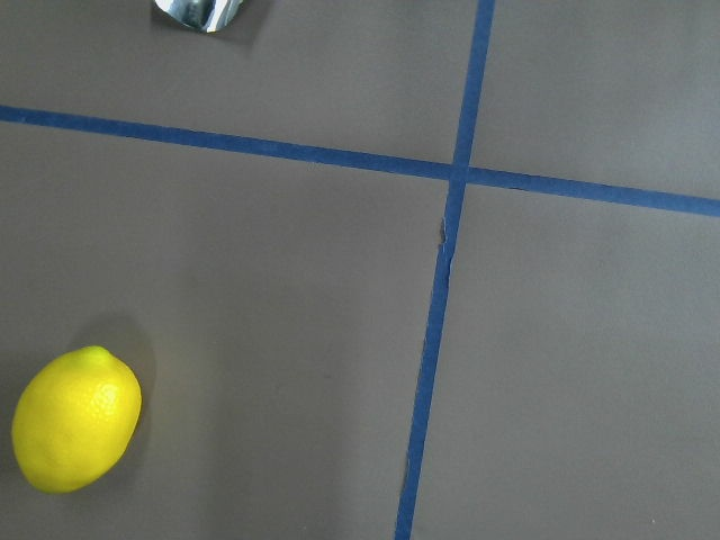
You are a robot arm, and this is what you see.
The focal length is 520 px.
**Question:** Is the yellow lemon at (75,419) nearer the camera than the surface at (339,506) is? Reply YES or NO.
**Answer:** YES.

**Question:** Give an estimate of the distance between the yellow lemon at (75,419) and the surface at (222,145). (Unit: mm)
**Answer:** 182

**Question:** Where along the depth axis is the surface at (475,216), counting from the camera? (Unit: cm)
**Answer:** 32.4

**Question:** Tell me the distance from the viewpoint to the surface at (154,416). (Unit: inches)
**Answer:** 13.6

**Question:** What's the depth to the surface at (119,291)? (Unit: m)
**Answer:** 0.343

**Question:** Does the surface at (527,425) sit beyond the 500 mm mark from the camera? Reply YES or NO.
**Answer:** NO.

